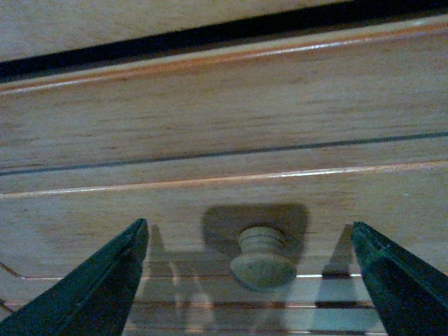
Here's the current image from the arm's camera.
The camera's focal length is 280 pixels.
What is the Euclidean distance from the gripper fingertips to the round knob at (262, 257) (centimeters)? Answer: 1.1 centimeters
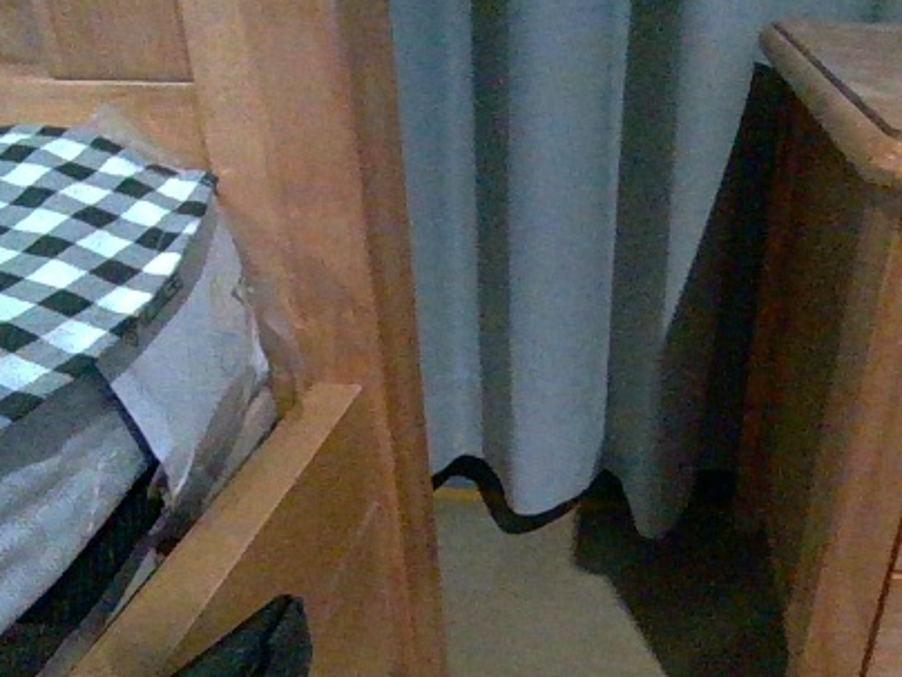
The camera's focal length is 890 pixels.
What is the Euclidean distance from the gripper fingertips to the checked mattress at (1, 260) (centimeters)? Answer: 25.1 centimeters
